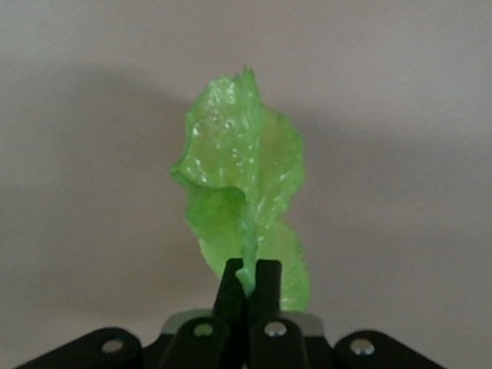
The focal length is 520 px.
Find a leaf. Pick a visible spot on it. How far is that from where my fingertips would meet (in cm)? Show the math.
Where the fingertips would meet: pixel (251, 309), depth: about 16.4 cm
Leaf: pixel (240, 170), depth: about 16.7 cm
Ahead = object depth - fingertip depth = 16.7 - 16.4 = 0.3 cm
Right of the fingertips: about -0.4 cm
Down from the fingertips: about -4.4 cm
Total distance = sqrt(ahead^2 + right^2 + down^2) = sqrt(0.3^2 + (-0.4)^2 + (-4.4)^2) = 4.4 cm
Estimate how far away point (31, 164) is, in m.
0.256
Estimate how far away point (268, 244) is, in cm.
17.4
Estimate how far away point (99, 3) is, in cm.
25.7
